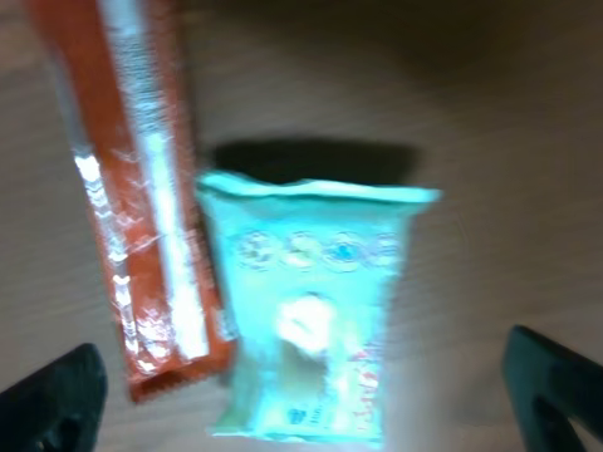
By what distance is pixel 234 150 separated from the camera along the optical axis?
0.160m

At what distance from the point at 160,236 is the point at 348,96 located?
0.089 metres

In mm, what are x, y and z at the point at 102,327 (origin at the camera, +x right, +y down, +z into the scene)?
(-90, 46, 182)

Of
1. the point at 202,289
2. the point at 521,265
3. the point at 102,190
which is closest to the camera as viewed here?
the point at 102,190

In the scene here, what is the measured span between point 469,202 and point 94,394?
15.3 centimetres

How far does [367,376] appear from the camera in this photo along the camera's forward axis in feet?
0.511

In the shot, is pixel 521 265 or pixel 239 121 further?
pixel 521 265

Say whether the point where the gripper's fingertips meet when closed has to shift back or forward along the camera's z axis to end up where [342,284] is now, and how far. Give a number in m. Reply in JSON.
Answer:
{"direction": "forward", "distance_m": 0.051}

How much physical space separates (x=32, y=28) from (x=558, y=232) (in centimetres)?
22.6

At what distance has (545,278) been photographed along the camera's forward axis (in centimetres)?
19.0

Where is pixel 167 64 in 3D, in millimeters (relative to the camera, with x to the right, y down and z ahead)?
(-46, -55, 138)

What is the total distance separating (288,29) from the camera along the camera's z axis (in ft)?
0.482

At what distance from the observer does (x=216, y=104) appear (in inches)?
6.06

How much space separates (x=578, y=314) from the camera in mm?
198

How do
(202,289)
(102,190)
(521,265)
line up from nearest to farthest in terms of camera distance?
(102,190) < (202,289) < (521,265)

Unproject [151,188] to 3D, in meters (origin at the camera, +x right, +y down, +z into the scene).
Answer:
(-0.054, -0.013, 0.145)

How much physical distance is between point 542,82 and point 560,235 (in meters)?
0.068

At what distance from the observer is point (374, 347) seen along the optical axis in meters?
0.154

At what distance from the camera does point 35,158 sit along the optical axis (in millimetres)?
155

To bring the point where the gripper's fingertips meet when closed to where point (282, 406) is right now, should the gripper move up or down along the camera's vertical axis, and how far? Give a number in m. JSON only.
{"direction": "down", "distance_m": 0.035}

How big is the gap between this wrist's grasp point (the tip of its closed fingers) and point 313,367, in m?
0.058

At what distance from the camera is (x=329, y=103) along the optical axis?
0.157 metres

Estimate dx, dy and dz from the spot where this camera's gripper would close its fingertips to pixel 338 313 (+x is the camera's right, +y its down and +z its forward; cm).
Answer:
(1.5, -0.3, 5.1)

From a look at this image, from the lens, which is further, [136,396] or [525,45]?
[136,396]

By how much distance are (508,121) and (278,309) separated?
11.8cm

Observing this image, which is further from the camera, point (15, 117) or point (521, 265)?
point (521, 265)
